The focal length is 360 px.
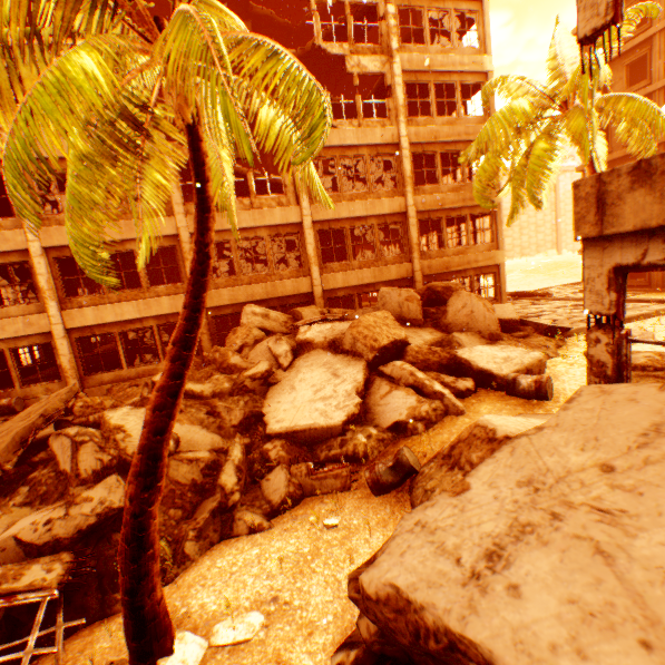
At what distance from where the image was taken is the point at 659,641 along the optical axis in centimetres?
160

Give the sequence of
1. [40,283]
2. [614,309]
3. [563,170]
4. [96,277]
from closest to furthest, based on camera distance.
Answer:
1. [614,309]
2. [96,277]
3. [40,283]
4. [563,170]

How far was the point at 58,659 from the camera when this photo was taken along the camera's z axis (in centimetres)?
362

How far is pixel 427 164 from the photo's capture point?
21.2m

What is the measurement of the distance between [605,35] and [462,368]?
13.2 meters

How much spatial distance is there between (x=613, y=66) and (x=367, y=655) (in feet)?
114

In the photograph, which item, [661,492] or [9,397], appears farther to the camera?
[9,397]

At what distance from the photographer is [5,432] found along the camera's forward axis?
8790 mm

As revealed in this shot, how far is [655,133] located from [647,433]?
13922 millimetres

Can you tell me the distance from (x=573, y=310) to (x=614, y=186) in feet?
54.5

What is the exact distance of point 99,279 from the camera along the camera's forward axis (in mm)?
4586

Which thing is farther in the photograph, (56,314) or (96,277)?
(56,314)

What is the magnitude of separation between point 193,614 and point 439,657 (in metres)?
3.21

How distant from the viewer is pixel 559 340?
12.6m

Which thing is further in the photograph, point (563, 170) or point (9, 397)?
point (563, 170)

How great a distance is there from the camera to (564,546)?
2.15 metres

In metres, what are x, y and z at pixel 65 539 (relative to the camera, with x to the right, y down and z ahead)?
(-3.71, 2.88, 4.94)

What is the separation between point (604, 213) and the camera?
3.87m

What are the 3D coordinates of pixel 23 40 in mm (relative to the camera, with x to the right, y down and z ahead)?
(-2985, -2823, 3568)

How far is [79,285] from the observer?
2841 cm

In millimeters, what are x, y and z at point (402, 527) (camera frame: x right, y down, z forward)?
(562, 1557, 2799)

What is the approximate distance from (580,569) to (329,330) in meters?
10.1

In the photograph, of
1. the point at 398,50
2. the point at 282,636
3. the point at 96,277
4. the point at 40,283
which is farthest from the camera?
the point at 398,50
